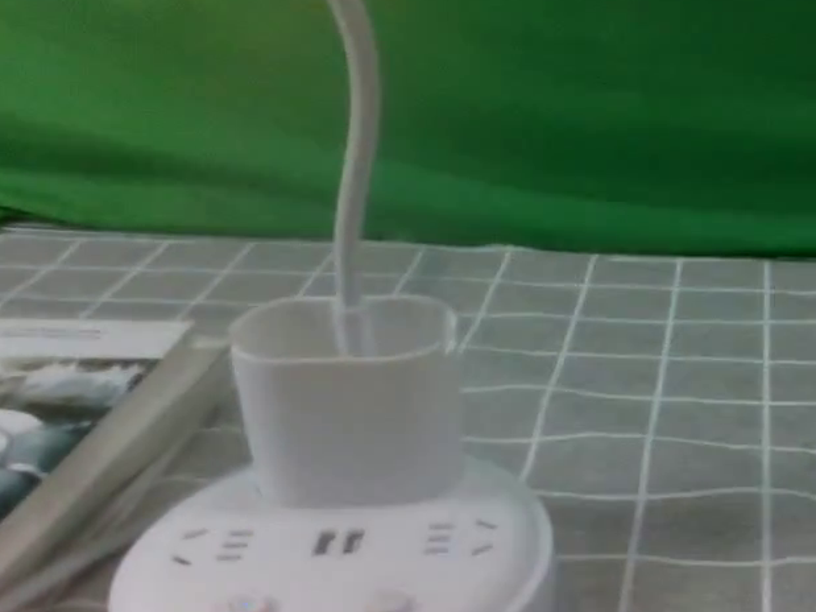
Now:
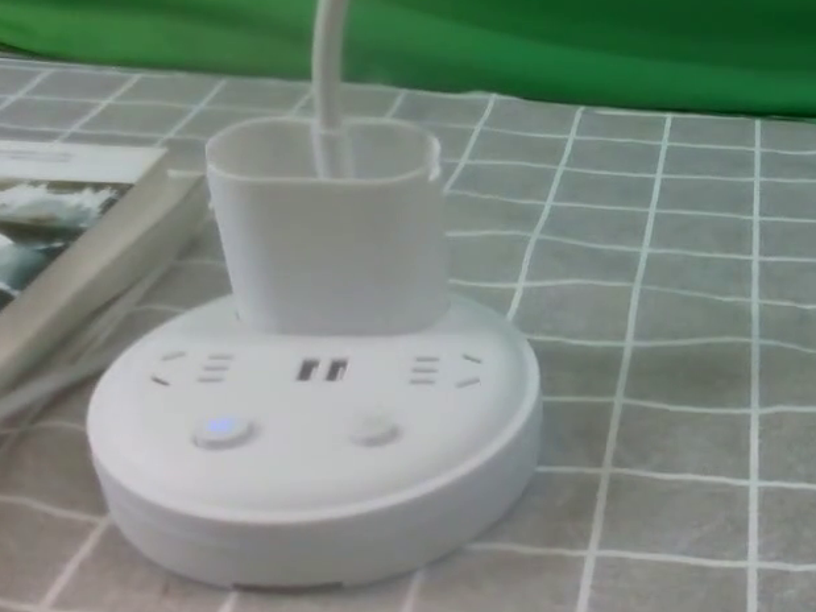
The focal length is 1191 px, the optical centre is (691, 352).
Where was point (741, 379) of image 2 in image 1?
[753, 530]
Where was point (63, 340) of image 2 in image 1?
[89, 517]
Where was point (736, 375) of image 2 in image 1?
[747, 526]
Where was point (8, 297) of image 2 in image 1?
[36, 479]
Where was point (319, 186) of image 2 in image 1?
[340, 365]
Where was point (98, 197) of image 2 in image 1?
[126, 373]
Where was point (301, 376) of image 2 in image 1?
[318, 550]
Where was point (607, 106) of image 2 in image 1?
[619, 253]
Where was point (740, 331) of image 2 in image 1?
[751, 480]
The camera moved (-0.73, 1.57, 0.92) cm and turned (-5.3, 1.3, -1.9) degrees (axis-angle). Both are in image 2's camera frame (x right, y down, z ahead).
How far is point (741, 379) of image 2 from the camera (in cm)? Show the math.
Same point in image 1: (753, 530)
Lens distortion: small
With the camera's turn undone = (753, 530) rotated by (5.3, -1.3, 1.9) degrees = (721, 420)
Disparity in y = 420 − 379 = 41 px
Pixels from centre = 420 − 352 = 68 px
Depth = (focal length × move down − pixels from centre × move ahead) / disparity = (1191 × 1.57 − 68 × 0.92) / 41 = (1869.87 − 62.56) / 41 = 1807.31 / 41 = 44.1 cm
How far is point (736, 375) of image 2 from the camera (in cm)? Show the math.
Same point in image 1: (747, 526)
Lens distortion: small
With the camera's turn undone = (747, 526) rotated by (5.3, -1.3, 1.9) degrees = (716, 416)
Disparity in y = 416 − 375 = 41 px
Pixels from centre = 416 − 352 = 64 px
Depth = (focal length × move down − pixels from centre × move ahead) / disparity = (1191 × 1.57 − 64 × 0.92) / 41 = (1869.87 − 58.88) / 41 = 1810.99 / 41 = 44.2 cm
